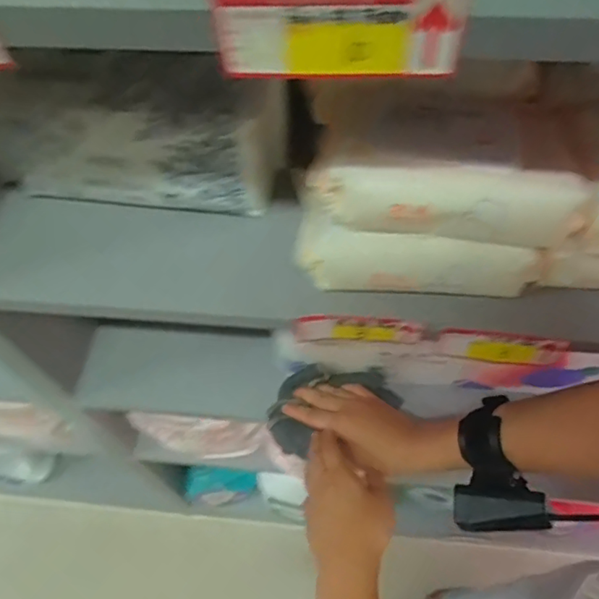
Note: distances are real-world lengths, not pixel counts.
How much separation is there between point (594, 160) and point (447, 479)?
273 mm

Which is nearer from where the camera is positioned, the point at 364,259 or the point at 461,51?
the point at 461,51

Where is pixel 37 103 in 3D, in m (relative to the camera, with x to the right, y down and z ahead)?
(-0.182, -0.136, 0.376)

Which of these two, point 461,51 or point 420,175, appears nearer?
point 461,51

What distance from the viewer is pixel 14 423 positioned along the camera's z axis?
2.568 feet

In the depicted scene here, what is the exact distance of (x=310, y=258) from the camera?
1.265 ft

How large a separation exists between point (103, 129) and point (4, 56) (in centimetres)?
16.2

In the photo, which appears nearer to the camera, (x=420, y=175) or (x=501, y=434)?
(x=420, y=175)

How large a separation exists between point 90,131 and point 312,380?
333 millimetres

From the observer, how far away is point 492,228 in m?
0.347

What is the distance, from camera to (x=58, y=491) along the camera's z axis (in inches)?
50.18

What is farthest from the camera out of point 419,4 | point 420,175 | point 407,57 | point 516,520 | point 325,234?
point 516,520

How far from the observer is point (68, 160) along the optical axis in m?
0.411

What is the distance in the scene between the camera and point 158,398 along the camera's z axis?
629mm

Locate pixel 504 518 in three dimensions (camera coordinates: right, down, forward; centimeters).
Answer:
(15.9, 17.0, 42.9)

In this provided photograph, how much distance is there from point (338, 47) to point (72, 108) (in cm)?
24.5

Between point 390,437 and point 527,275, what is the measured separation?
0.208 m

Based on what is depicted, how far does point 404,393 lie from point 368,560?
247mm

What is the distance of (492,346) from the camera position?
408 mm

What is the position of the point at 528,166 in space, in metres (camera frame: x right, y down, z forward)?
(0.142, -0.083, 0.338)

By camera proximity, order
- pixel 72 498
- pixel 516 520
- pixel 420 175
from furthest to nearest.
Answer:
pixel 72 498, pixel 516 520, pixel 420 175

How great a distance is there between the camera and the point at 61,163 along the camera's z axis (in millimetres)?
414

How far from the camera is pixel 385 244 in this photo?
37.3 centimetres
